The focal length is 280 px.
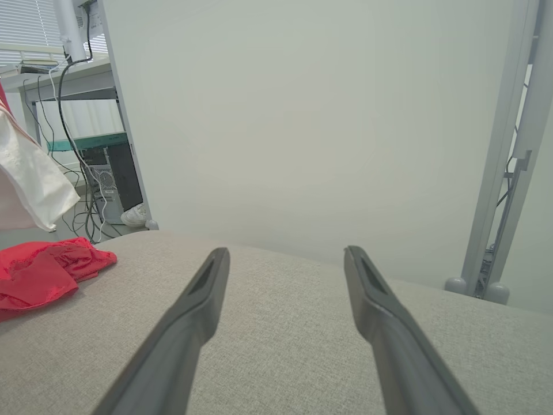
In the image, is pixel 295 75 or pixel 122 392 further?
pixel 295 75

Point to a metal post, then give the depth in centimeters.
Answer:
(497, 173), 47.4 centimeters

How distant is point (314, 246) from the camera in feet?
2.261

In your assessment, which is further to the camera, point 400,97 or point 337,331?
point 400,97

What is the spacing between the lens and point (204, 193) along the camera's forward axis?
2.649 feet

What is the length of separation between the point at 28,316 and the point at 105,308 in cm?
9.2

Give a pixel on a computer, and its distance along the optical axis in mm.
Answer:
(99, 168), 1276 mm

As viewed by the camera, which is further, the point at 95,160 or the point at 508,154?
the point at 95,160

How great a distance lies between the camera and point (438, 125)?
493 millimetres

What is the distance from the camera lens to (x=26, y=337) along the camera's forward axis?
29.3 centimetres

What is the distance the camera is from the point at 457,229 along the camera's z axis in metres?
0.528

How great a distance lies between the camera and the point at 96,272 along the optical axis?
1.331ft

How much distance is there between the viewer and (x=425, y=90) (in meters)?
0.485

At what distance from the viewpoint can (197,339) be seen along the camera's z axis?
75 millimetres

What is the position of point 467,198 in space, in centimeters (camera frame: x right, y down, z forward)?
(34.6, -1.6, 50.5)

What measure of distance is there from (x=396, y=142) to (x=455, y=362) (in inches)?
15.90

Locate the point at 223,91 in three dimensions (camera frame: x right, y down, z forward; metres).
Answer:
(-0.126, -0.274, 0.671)

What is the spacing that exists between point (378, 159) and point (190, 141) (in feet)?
1.601

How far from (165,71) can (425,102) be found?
620 mm
